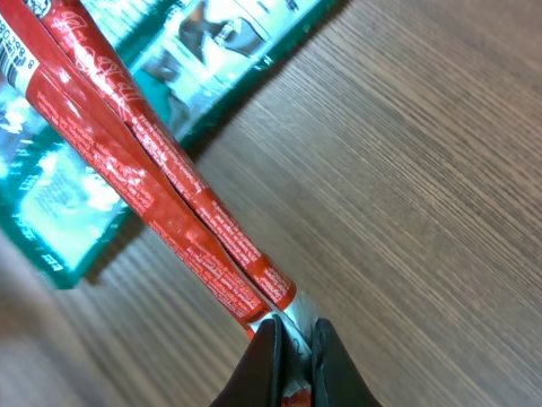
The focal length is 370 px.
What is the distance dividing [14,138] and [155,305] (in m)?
0.144

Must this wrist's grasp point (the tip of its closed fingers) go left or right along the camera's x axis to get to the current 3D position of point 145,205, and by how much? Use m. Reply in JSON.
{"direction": "left", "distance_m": 0.035}

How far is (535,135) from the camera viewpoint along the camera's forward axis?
0.178m

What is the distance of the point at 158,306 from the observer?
23.5cm

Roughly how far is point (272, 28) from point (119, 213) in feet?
0.460

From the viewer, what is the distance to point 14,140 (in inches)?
9.86

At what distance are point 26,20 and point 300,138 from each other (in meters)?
0.148

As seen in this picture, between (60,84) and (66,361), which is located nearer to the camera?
(60,84)

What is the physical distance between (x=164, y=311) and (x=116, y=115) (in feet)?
0.571

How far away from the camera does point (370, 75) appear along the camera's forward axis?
204 mm

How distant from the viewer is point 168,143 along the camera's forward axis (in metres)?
0.087

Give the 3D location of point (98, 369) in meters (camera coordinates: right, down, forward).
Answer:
(-0.111, 0.107, 0.245)

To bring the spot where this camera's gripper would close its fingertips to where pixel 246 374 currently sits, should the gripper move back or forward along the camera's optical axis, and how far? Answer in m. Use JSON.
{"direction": "back", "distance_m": 0.029}

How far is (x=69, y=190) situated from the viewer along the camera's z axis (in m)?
0.236

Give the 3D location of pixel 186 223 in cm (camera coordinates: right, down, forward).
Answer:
(-1.9, 0.5, 8.6)

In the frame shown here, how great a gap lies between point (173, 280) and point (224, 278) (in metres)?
0.156

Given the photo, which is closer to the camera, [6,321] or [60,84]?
[60,84]

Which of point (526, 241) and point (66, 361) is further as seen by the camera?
point (66, 361)

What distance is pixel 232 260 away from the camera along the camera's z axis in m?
0.088

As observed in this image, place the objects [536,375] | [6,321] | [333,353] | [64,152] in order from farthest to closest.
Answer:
[6,321] > [64,152] > [536,375] > [333,353]

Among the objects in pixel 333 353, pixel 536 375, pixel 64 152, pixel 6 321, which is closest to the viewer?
pixel 333 353

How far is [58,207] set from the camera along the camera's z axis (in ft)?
0.786

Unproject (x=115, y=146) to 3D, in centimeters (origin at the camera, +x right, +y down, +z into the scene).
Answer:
(-3.5, -1.3, 8.5)

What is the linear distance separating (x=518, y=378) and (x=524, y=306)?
3.6cm

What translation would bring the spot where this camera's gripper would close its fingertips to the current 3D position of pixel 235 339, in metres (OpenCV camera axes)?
(-0.028, 0.046, 0.124)

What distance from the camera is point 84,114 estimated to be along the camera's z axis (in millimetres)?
84

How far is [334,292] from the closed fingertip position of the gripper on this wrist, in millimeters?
113
